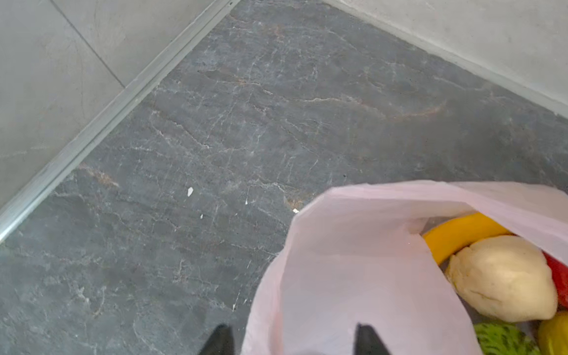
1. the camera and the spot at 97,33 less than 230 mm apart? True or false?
false
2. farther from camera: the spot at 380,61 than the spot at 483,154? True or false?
true
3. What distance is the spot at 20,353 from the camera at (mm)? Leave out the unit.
368
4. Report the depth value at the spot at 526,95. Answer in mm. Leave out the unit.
389
